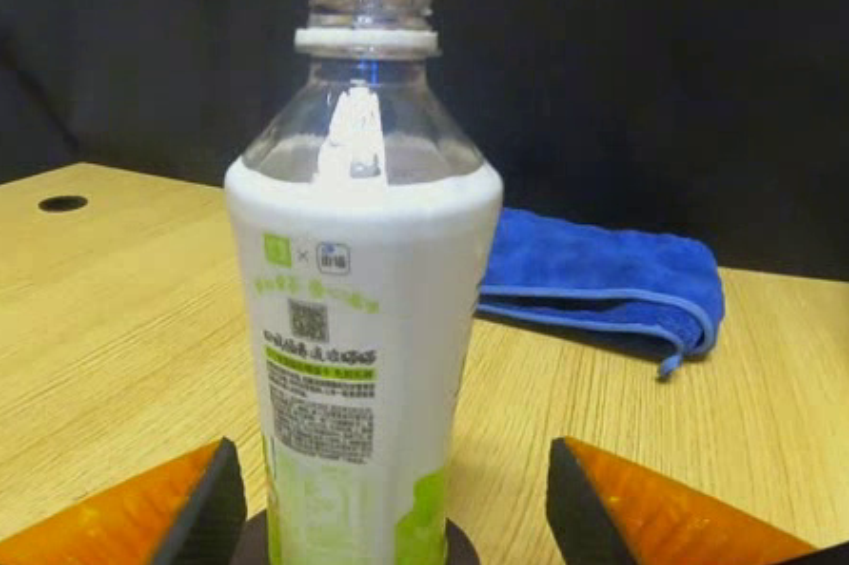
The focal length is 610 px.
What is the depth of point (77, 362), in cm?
29.6
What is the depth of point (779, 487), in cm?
20.2
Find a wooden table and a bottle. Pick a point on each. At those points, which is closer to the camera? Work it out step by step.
Wooden table: at (2, 328), depth ~ 32.1 cm
Bottle: at (360, 292), depth ~ 10.3 cm
Comparison: 10.3 < 32.1
Answer: bottle
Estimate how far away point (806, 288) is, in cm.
38.7
